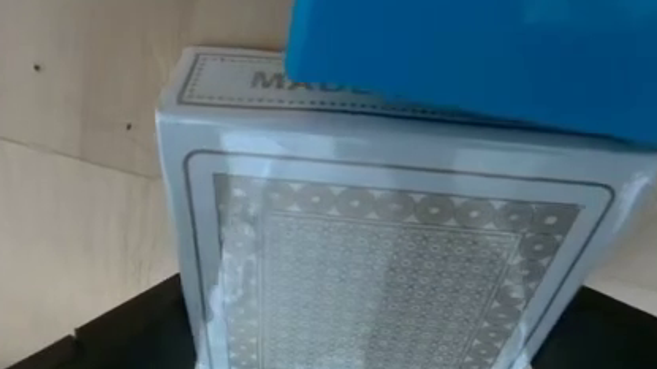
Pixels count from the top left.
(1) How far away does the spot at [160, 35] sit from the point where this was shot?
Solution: 3.0 in
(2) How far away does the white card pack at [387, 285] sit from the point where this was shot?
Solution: 3.2 in
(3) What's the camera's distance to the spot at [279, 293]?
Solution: 3.3 in
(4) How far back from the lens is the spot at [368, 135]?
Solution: 2.5 in
